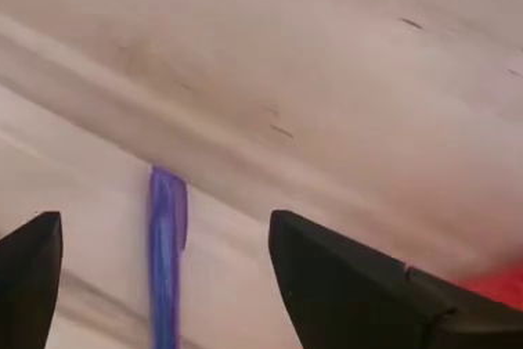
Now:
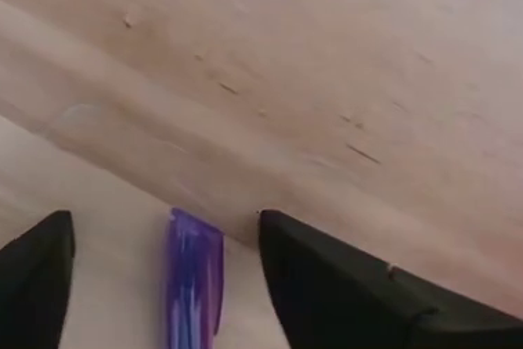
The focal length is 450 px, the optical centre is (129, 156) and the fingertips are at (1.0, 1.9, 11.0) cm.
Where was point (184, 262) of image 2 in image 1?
[160, 203]
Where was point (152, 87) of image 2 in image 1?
[138, 88]
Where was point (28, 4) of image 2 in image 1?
[60, 37]
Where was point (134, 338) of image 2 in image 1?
[128, 252]
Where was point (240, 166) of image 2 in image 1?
[197, 139]
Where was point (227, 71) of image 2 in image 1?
[188, 76]
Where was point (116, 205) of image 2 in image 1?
[116, 164]
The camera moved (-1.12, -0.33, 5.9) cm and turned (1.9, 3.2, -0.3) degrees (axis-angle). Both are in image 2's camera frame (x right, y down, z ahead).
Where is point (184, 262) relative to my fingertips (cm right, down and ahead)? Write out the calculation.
Match in image 1: (160, 203)
Lens distortion: small
Without the rotation = (160, 203) rotated by (-1.9, -3.2, 0.3) degrees = (135, 218)
Shift in x = 135 - 184 = -49 px
Pixels from centre = 135 - 129 = 6 px
Depth = (focal length * move right - pixels from centre * move ahead) / shift = (450 * (-1.12) - 6 * 5.9) / (-49) = (-504 - 35.4) / (-49) = -539.4 / (-49) = 11.0 cm
Right of the camera = (x - centre x) * depth / focal length = (184 - 129) * 11.0 / 450 = 1.3 cm
Down from the camera = (y - centre y) * depth / focal length = (262 - 156) * 11.0 / 450 = 2.6 cm
Offset = (right, down, depth) - fingertips = (1.3, 2.6, 11.0) - (1.0, 1.9, 11.0) = (0.3, 0.7, 0.0) cm
Between the fingers? yes
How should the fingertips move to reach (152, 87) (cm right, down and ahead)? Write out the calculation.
Match in image 1: (138, 88)
Lens distortion: small
Without the rotation = (138, 88) rotated by (-1.9, -3.2, 0.3) degrees = (113, 103)
Shift in x = 113 - 152 = -39 px
Pixels from centre = 113 - 129 = -16 px
Depth = (focal length * move right - pixels from centre * move ahead) / shift = (450 * (-1.12) - (-16) * 5.9) / (-39) = (-504 - (-94.4)) / (-39) = -409.6 / (-39) = 10.5 cm
Right of the camera = (x - centre x) * depth / focal length = (152 - 129) * 10.5 / 450 = 0.5 cm
Down from the camera = (y - centre y) * depth / focal length = (87 - 156) * 10.5 / 450 = -1.6 cm
Offset = (right, down, depth) - fingertips = (0.5, -1.6, 10.5) - (1.0, 1.9, 11.0) = (-0.5, -3.5, -0.5) cm
Between the fingers? no
